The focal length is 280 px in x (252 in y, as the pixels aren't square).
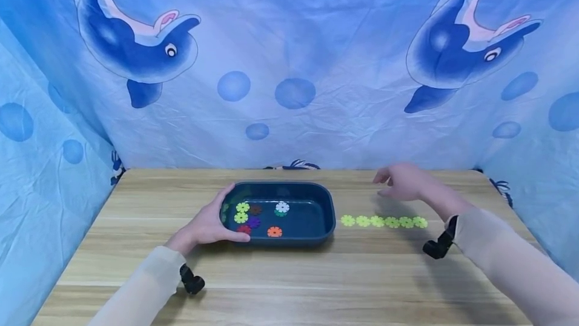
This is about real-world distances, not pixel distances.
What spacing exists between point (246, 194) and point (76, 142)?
411mm

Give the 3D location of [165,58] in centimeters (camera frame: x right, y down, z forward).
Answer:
(-24.4, -22.9, 53.7)

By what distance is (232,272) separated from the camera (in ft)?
1.854

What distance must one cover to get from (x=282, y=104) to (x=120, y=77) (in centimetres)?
35.5

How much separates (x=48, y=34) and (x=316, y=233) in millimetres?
714

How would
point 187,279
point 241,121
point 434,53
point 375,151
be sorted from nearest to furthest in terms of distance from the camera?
point 187,279
point 434,53
point 241,121
point 375,151

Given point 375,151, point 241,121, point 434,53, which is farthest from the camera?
point 375,151

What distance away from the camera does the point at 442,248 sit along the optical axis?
46.6 centimetres

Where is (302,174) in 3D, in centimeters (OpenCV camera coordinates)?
(3.5, 3.5, 78.8)

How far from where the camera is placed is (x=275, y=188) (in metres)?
0.718

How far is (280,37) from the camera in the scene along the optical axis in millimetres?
513

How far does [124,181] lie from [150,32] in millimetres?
454

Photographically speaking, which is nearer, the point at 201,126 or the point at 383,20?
the point at 383,20

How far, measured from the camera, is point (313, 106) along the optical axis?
2.116 feet

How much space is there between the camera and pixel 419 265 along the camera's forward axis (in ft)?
1.957

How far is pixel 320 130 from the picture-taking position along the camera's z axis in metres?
0.694

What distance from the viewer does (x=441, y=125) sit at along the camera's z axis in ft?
2.236

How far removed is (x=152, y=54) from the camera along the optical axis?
1.744 feet

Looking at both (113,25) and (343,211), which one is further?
(343,211)

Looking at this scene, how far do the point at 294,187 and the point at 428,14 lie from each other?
476 mm

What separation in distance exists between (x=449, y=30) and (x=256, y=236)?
589mm

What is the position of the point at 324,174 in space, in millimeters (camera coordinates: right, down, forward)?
(96, 37, 794)

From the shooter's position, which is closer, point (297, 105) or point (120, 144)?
point (297, 105)
